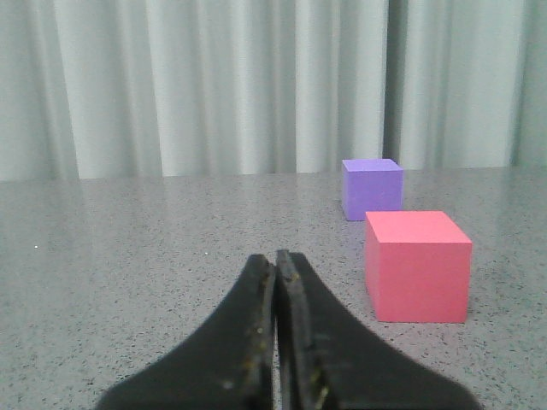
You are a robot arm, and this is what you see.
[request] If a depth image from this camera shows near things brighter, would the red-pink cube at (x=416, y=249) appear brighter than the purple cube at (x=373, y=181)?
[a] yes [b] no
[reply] [a] yes
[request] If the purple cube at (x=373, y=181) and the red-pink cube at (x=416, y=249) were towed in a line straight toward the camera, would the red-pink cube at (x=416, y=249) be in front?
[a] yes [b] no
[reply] [a] yes
